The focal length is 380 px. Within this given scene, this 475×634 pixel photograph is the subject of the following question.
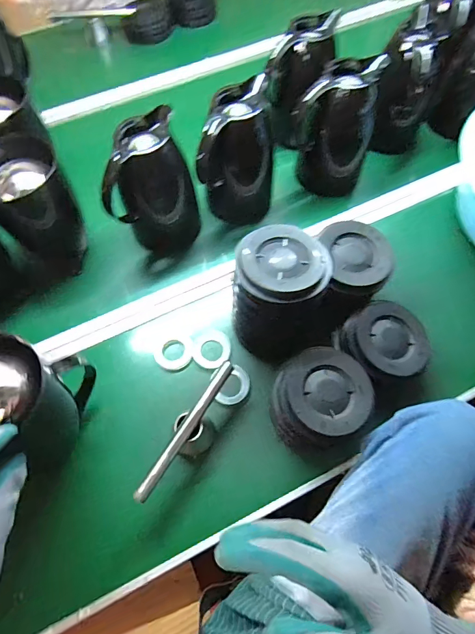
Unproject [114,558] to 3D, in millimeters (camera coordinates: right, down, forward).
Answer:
(-165, 325, 517)

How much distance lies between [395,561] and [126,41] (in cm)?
120.8

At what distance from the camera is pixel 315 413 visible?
1.568 ft

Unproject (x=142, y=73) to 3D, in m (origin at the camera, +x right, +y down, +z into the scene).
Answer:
(-0.254, -0.655, 1.030)

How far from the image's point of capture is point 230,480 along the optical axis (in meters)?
0.549

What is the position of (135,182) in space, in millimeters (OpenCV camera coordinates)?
(-150, -197, 563)

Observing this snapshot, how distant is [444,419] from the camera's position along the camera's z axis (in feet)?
1.427

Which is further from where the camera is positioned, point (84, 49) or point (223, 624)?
point (84, 49)

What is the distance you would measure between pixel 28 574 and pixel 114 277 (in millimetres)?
460

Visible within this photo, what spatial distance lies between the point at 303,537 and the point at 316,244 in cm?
34.9

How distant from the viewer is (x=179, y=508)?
53.8cm

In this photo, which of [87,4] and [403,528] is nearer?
[403,528]

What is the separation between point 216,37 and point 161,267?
698 mm

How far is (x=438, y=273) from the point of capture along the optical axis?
769mm

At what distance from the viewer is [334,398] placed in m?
0.490

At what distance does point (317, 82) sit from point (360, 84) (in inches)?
2.62

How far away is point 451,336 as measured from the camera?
31.28 inches

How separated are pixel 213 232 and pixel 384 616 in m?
0.616

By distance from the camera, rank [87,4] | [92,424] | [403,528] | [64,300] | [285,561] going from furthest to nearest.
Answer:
[87,4], [64,300], [92,424], [403,528], [285,561]

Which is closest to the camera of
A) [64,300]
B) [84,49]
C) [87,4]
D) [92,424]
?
[92,424]

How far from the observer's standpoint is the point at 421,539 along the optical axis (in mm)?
386

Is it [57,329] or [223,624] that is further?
[57,329]

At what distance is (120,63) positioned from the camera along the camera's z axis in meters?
1.008
